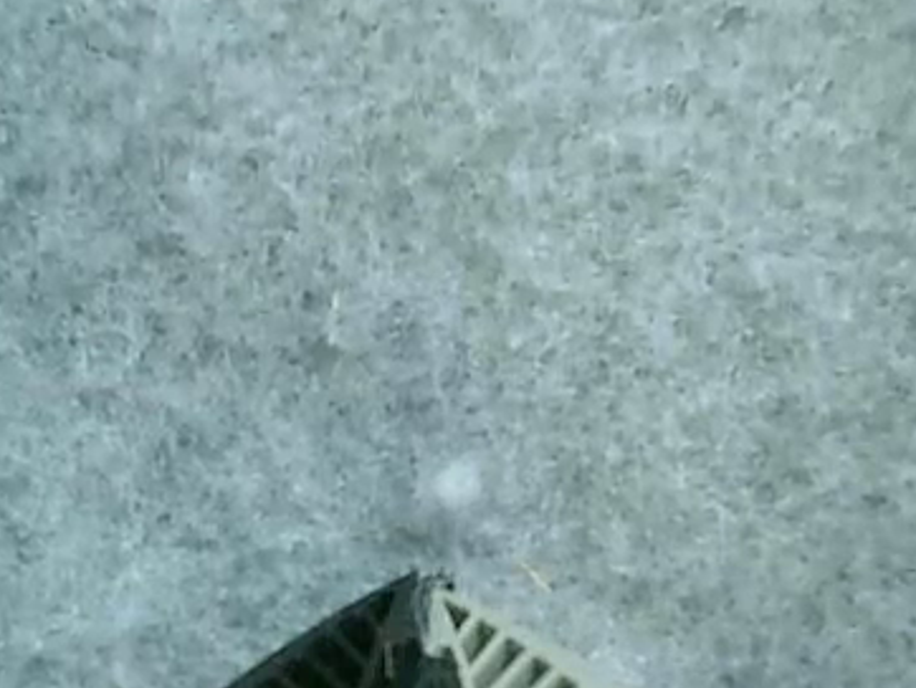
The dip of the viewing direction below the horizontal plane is 80 deg.
